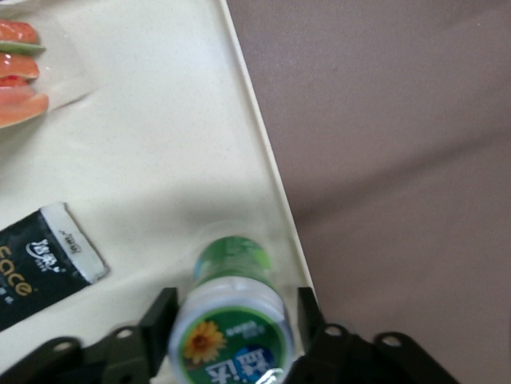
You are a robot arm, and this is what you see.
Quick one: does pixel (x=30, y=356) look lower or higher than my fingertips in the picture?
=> Lower.
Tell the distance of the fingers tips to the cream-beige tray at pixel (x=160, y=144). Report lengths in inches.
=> 4
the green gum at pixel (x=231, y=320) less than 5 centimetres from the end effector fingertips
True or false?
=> True.
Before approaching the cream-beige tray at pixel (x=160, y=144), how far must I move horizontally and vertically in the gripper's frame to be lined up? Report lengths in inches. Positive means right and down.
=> (-2, -3)
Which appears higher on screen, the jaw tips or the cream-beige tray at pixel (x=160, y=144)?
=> The cream-beige tray at pixel (x=160, y=144).
